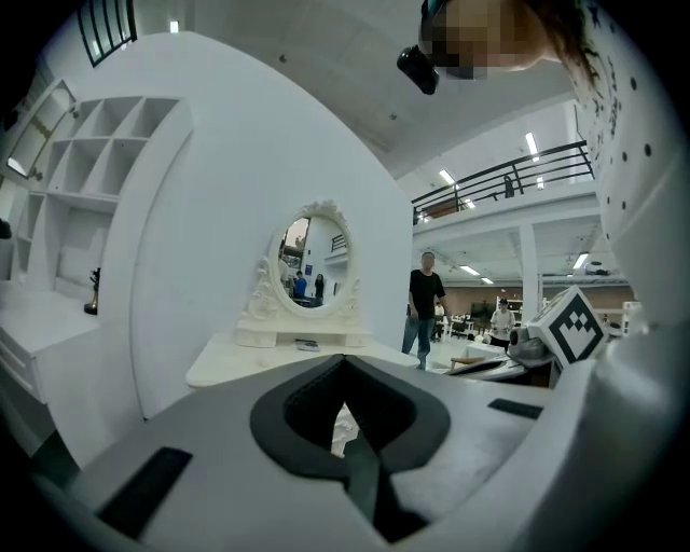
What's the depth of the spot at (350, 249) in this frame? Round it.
I'd estimate 107 centimetres.

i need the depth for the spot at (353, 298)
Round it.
About 105 centimetres.

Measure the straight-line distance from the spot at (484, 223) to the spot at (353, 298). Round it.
Somewhere around 289 centimetres.

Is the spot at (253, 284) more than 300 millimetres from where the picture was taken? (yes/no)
yes

